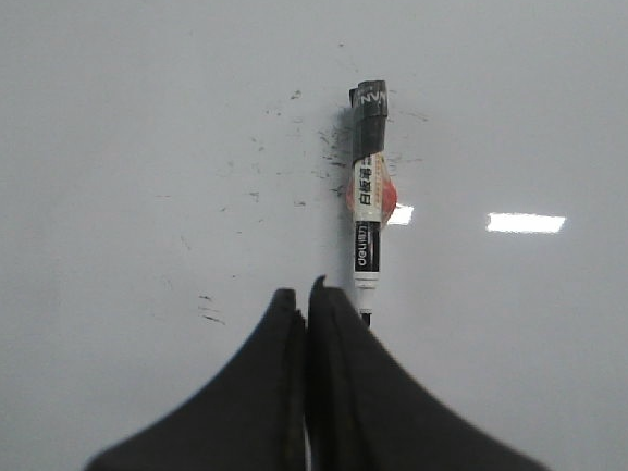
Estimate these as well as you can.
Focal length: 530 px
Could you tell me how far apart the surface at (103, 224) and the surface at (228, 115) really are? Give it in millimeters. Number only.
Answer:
100
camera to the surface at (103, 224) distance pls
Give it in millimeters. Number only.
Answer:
325
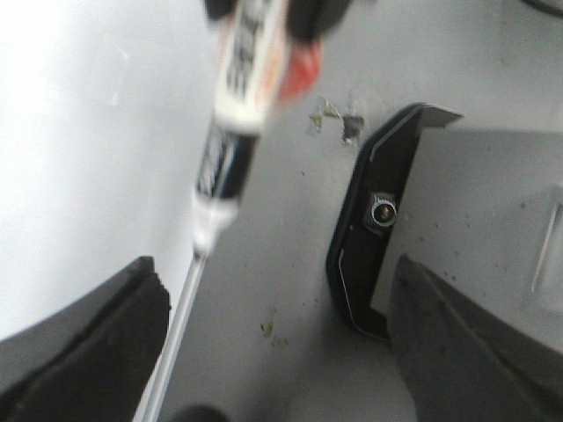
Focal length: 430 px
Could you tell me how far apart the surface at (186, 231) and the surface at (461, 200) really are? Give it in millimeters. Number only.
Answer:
495
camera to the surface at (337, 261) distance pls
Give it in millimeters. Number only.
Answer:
987
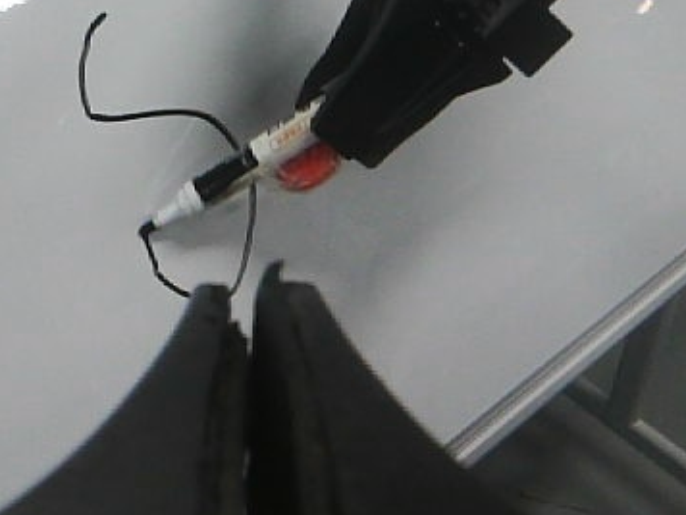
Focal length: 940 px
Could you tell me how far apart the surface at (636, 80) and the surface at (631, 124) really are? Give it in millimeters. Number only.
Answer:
26
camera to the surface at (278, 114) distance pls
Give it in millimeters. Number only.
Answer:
417
